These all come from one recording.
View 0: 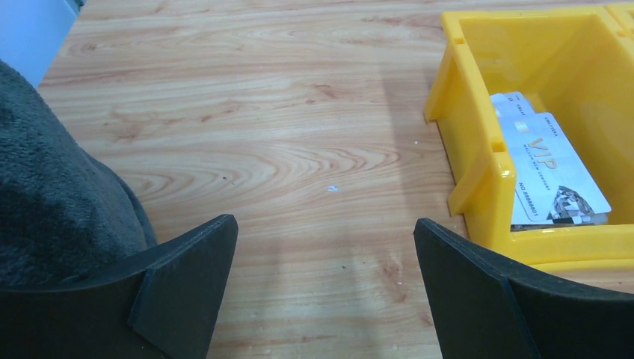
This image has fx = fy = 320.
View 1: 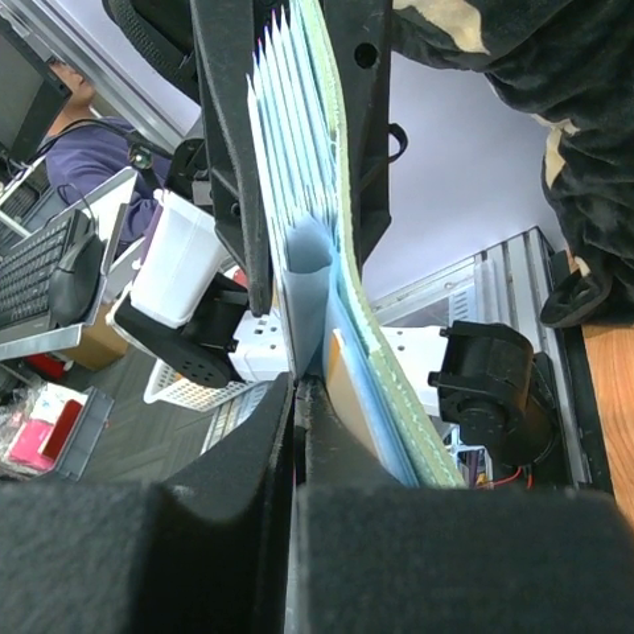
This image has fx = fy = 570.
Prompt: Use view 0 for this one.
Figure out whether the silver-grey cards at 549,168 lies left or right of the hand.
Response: The silver-grey cards at 549,168 is positioned to the gripper's right.

